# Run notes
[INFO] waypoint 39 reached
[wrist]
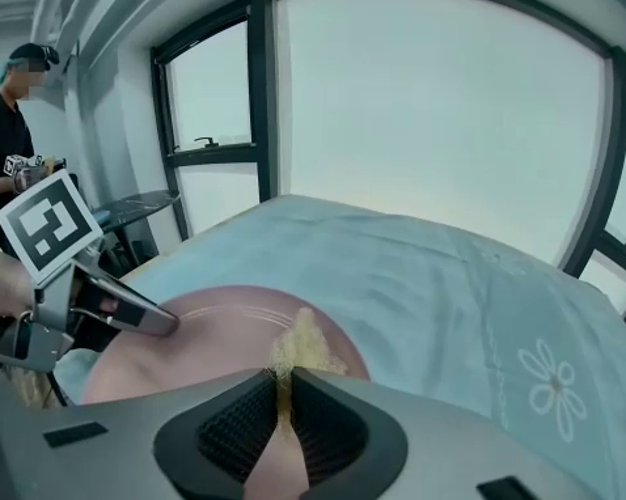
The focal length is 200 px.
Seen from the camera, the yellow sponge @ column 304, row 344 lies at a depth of 5 inches.
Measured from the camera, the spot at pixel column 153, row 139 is 43 inches away.
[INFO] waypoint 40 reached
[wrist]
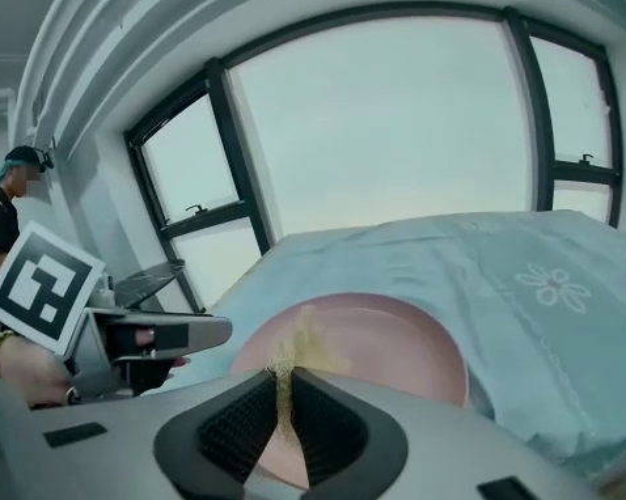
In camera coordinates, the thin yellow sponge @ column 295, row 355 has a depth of 4 inches.
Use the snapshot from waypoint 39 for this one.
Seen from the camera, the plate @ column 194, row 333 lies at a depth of 7 inches.
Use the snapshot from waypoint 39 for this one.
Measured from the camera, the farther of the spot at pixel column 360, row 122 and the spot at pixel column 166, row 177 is the spot at pixel column 166, row 177.
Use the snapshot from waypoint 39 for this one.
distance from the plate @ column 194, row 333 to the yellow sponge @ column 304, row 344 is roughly 6 inches
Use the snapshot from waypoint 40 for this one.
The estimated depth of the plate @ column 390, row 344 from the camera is 9 inches.
